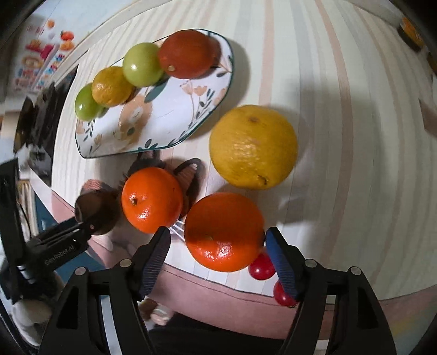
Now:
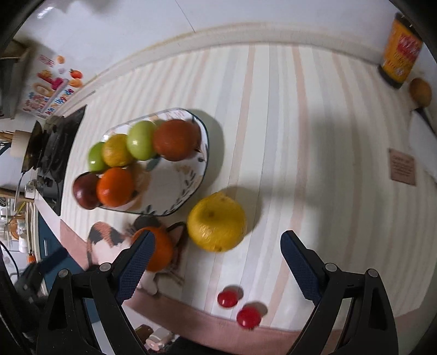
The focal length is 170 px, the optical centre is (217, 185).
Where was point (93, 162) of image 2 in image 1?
[81, 106]
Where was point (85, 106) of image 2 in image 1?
[76, 66]
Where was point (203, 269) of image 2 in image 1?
hidden
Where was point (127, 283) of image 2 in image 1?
on the gripper
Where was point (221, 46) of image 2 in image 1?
out of view
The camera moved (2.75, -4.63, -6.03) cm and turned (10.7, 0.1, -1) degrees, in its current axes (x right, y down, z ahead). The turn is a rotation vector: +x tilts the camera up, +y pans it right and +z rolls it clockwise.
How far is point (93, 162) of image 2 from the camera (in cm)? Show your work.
In image 1: (81, 106)
Lens distortion: too large to triangulate
Estimated depth ≈ 24.2 cm
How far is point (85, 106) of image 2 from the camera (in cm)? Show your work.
In image 1: (76, 66)
Lens distortion: too large to triangulate
Estimated depth ≈ 42.2 cm
